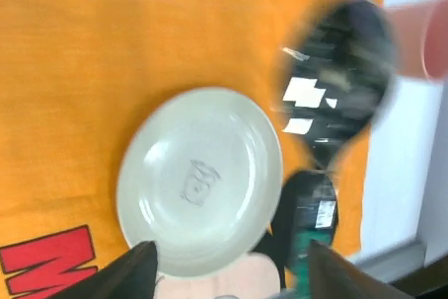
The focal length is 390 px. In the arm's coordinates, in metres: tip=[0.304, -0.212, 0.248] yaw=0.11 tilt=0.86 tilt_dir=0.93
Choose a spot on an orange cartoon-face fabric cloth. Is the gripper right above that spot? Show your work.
Orange cartoon-face fabric cloth: at (40, 61)
Spot straight below the gripper: (64, 163)
Error right in the picture ≈ -0.009 m
Error up in the picture ≈ 0.080 m
Picture right, in the arm's axes = (cos(yaw), sin(yaw)) = (cos(0.11), sin(0.11)) = (0.994, 0.110)
Picture up, in the arm's axes = (-sin(yaw), cos(yaw)) = (-0.110, 0.994)
Move = error right × picture right + error up × picture up = -0.009 × (0.994, 0.110) + 0.080 × (-0.110, 0.994) = (-0.018, 0.079) m
New position = tip + move = (0.304, -0.212) + (-0.018, 0.079) = (0.286, -0.133) m
Length of the move = √((-0.018)² + 0.079²) = 0.081 m
Lined up (within 0.02 m)? 0.081 ≥ 0.02, so no
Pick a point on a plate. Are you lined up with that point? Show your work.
Plate: at (200, 175)
Spot straight below the gripper: (64, 163)
Error right in the picture ≈ 0.135 m
Error up in the picture ≈ -0.030 m
Picture right, in the arm's axes = (cos(yaw), sin(yaw)) = (cos(0.11), sin(0.11)) = (0.994, 0.110)
Picture up, in the arm's axes = (-sin(yaw), cos(yaw)) = (-0.110, 0.994)
Move = error right × picture right + error up × picture up = 0.135 × (0.994, 0.110) + (-0.030) × (-0.110, 0.994) = (0.137, -0.015) m
New position = tip + move = (0.304, -0.212) + (0.137, -0.015) = (0.441, -0.227) m
Length of the move = √(0.137² + (-0.015)²) = 0.138 m
Lined up (within 0.02 m)? 0.138 ≥ 0.02, so no
